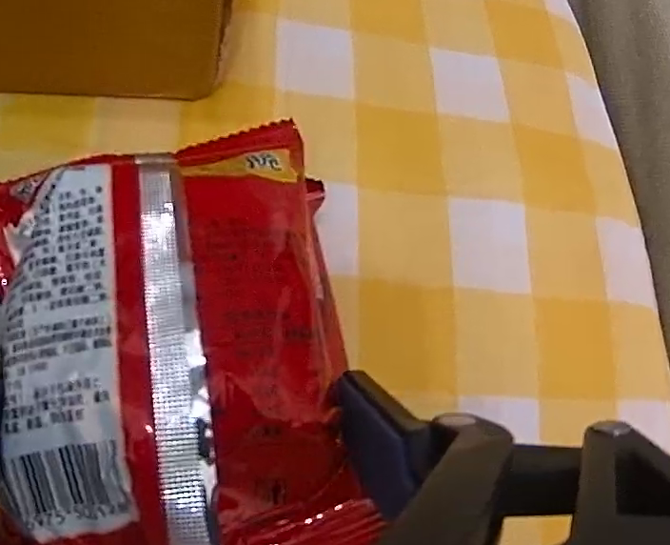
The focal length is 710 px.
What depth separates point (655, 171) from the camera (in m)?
0.385

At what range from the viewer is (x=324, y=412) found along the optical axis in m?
0.126

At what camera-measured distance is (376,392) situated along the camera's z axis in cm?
12.3

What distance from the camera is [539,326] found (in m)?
0.213

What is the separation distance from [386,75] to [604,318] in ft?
0.357

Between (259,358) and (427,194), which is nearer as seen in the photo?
(259,358)

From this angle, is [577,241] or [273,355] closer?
[273,355]

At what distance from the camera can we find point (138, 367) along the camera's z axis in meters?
0.117

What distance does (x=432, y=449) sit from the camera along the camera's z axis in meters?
0.101

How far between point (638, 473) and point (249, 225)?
0.286 ft

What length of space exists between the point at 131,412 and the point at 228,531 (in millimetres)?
27

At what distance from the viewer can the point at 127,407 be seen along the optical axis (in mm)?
113

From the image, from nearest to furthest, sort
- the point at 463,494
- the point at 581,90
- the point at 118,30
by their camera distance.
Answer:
1. the point at 463,494
2. the point at 118,30
3. the point at 581,90

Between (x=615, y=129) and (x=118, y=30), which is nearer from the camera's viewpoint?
(x=118, y=30)

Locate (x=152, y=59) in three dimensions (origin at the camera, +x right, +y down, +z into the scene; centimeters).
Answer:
(-5.2, -6.2, 19.5)

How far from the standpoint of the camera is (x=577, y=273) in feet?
0.735

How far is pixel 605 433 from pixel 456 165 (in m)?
0.145

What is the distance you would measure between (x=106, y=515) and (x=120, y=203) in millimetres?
60

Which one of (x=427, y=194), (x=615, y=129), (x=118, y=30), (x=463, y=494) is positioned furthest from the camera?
(x=615, y=129)

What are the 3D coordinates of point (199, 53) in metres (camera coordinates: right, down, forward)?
(-0.038, -0.062, 0.195)

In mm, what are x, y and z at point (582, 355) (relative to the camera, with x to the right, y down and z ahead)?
(78, 26, 213)

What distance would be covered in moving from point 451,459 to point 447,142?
15.8cm

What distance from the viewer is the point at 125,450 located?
11.0 cm
